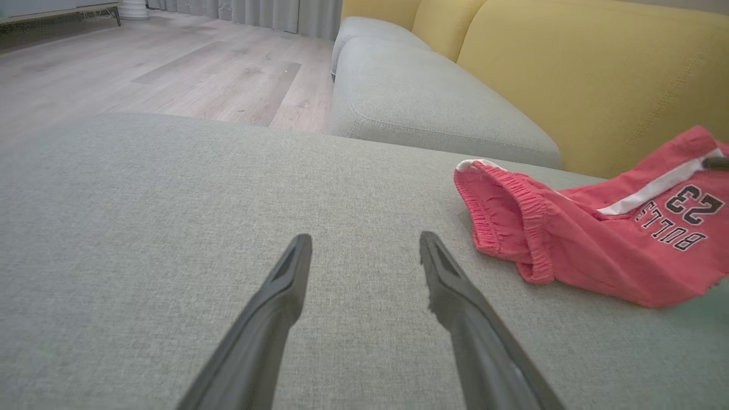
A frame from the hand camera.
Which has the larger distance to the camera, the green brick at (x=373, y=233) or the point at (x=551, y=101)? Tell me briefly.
I don't see the green brick anywhere in the frame.
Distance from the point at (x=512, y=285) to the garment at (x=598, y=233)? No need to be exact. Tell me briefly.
Straight-line distance, the garment at (x=598, y=233) to the point at (x=512, y=285): 8 cm.
